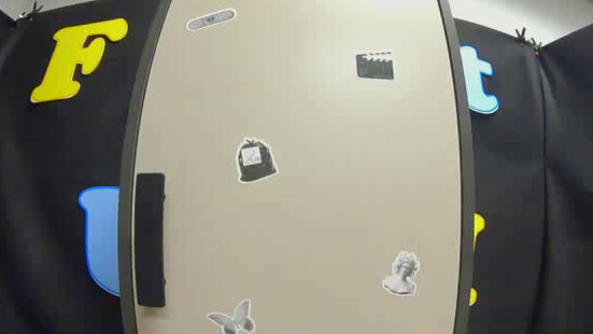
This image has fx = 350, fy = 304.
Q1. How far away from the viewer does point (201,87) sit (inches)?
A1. 13.8 inches

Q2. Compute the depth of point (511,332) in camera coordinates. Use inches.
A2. 27.9 inches

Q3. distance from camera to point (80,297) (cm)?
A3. 70.5 centimeters

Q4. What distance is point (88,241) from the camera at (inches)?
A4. 28.9 inches

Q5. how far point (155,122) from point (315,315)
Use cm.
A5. 27.1 centimeters

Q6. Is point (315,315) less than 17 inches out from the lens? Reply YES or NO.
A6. YES

